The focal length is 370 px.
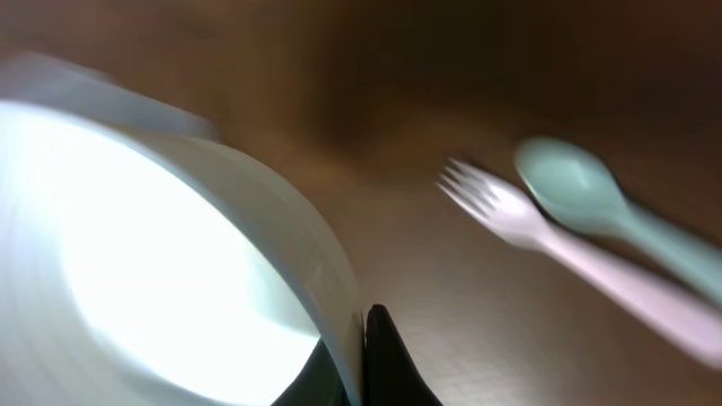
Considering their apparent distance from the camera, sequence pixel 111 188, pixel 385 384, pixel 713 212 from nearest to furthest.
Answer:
pixel 385 384 < pixel 111 188 < pixel 713 212

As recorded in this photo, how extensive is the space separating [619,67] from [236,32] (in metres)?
0.249

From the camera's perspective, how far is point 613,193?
194 millimetres

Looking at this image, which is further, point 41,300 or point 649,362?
point 649,362

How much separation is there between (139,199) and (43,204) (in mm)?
30

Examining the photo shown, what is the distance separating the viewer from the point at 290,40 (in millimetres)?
257

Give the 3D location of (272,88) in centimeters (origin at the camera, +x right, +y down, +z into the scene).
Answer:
(-6.1, -8.1, 26.3)

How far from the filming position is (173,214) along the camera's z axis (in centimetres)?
11.1

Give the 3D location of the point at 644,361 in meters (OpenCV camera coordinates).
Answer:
(0.153, 0.085, 0.193)

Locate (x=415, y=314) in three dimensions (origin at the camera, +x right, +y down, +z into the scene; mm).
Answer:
(37, 72, 234)

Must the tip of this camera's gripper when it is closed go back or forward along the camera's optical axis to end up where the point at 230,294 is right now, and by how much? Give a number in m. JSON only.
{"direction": "forward", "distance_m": 0.023}

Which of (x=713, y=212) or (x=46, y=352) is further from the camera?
(x=713, y=212)

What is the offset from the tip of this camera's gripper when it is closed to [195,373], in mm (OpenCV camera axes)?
(-54, 22, 26)

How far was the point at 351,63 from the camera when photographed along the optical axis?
0.242 m

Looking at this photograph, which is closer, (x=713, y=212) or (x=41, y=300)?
(x=41, y=300)

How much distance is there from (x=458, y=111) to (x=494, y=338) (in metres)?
0.139

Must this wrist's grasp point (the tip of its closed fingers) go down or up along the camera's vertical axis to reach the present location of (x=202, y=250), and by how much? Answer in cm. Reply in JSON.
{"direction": "up", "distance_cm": 1.9}

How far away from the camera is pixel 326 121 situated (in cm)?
25.0

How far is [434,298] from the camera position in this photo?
0.754 ft

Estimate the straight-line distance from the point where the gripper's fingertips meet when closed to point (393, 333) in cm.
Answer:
1.9

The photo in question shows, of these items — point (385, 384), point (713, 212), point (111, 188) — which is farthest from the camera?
point (713, 212)

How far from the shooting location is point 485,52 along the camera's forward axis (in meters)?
0.214

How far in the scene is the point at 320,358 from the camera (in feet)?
0.228

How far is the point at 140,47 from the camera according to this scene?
0.304 metres

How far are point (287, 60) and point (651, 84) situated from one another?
0.715 feet
